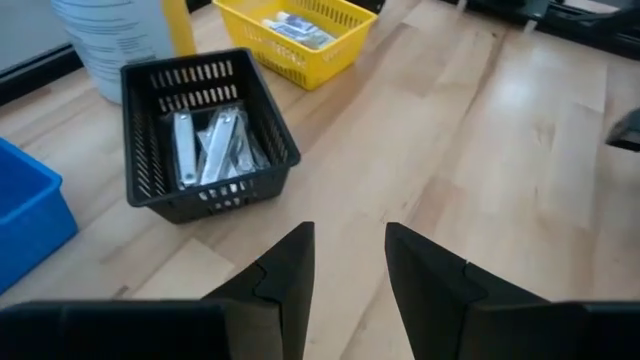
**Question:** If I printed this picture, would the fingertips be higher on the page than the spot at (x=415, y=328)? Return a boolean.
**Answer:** True

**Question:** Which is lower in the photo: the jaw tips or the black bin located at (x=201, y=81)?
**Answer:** The jaw tips

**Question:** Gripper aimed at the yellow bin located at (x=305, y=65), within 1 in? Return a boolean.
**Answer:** False

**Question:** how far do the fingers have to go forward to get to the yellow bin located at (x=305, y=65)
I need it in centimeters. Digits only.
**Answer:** 25

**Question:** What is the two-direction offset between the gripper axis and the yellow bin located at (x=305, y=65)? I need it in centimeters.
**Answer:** left by 3 and up by 6

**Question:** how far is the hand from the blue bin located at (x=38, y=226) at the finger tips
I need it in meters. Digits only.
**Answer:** 0.22

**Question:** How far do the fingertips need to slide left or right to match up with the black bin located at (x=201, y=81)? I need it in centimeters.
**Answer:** left by 13

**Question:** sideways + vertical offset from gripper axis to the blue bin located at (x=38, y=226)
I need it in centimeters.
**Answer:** left by 19 and down by 4

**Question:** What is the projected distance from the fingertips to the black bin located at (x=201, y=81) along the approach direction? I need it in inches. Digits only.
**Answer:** 9

